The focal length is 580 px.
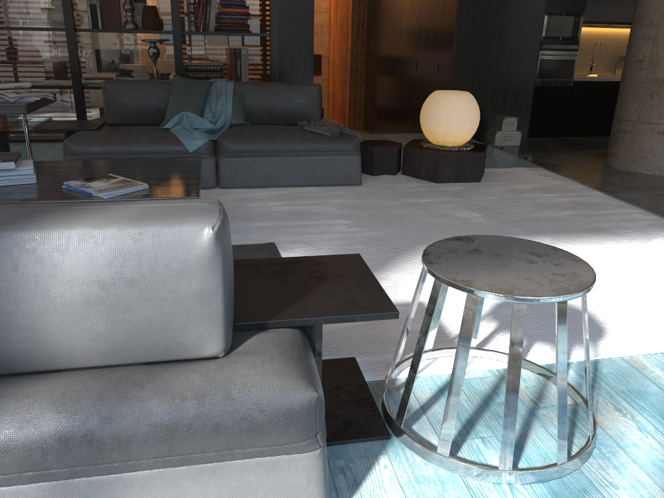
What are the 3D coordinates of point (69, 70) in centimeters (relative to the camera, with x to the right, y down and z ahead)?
(-259, -177, 568)

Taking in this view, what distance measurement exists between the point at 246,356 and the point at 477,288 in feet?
1.87

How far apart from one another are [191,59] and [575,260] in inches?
214

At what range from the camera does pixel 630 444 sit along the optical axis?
159 cm

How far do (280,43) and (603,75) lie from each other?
7040 millimetres

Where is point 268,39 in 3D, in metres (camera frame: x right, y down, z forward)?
(-0.69, -2.26, 6.20)

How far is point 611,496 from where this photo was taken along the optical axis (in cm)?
141

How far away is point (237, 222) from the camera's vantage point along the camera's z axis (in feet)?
10.9

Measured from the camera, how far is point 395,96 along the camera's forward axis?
8.03m

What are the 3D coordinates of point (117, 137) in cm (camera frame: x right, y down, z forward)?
(-144, -75, 387)

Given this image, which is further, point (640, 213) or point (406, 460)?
point (640, 213)

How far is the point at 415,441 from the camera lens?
1519 millimetres

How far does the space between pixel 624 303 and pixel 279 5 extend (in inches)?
173

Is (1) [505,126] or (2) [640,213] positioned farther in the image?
(1) [505,126]

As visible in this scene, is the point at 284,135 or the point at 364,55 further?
the point at 364,55

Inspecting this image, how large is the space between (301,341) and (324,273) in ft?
1.08

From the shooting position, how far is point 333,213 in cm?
355

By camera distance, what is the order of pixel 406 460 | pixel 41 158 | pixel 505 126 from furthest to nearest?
pixel 505 126 > pixel 41 158 > pixel 406 460

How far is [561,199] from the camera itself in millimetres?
4008

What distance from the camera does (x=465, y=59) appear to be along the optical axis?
6.12 m

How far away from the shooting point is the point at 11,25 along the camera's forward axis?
5686mm

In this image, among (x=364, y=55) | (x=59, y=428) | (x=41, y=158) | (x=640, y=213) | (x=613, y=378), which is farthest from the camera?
(x=364, y=55)

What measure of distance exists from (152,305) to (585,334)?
1058 millimetres
